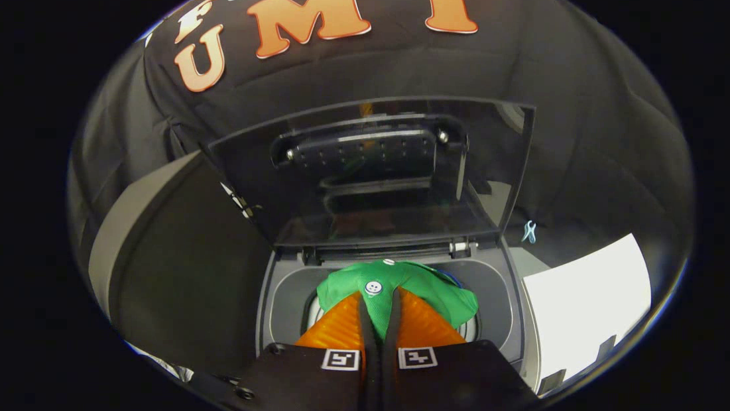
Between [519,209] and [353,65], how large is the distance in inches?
41.54

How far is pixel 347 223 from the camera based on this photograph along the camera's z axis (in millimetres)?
296

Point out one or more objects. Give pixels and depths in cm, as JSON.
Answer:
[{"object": "top-loading washing machine", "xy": [281, 303], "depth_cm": 29.0}, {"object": "small pale blue clip", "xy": [528, 231], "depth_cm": 90.4}]

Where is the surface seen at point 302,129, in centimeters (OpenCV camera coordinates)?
(-6.9, -9.2, 20.9)

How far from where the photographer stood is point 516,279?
0.778ft

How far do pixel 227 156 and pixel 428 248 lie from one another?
1.085 feet

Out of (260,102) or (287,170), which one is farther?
(260,102)

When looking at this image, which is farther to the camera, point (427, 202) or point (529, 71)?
point (529, 71)

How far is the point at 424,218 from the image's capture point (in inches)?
11.11

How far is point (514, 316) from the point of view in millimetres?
198

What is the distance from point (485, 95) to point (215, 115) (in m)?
1.111

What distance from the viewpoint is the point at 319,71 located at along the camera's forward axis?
1.888 ft

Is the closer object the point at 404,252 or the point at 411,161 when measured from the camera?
the point at 411,161

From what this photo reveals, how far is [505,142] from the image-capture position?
0.195 meters

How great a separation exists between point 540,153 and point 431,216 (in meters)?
0.807

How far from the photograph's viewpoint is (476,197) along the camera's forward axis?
0.828 feet

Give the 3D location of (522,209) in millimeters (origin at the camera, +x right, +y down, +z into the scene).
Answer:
(802, 28, 879)

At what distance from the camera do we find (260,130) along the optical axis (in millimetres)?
209
